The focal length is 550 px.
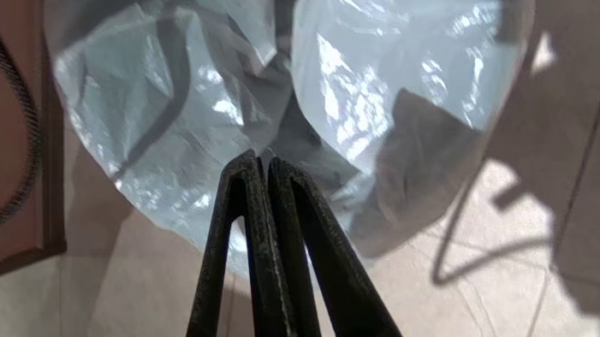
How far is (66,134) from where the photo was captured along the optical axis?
747 millimetres

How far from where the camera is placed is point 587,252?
468mm

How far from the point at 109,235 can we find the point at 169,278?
0.114 meters

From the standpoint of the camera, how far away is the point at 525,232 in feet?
1.598

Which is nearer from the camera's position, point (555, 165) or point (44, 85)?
point (555, 165)

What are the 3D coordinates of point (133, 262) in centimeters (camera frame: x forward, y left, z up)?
(72.0, 22.5, -12.6)

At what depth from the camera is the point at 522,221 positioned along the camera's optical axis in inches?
19.15

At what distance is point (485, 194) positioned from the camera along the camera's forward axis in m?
0.497

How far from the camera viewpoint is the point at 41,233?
29.95 inches

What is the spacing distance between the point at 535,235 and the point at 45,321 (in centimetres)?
72.2

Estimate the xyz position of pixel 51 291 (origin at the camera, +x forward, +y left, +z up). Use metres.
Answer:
(0.815, 0.389, -0.192)

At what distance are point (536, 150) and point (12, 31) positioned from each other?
23.22 inches

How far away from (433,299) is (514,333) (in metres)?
0.072

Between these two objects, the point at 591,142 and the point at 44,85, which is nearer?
the point at 591,142

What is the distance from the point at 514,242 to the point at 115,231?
19.33 inches

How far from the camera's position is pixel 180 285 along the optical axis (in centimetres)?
68.7

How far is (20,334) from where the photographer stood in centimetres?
87.7

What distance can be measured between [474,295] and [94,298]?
0.528 meters

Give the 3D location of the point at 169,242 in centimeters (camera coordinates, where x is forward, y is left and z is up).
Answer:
(68.7, 16.8, -9.4)

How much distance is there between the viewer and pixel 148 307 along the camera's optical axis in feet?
2.365
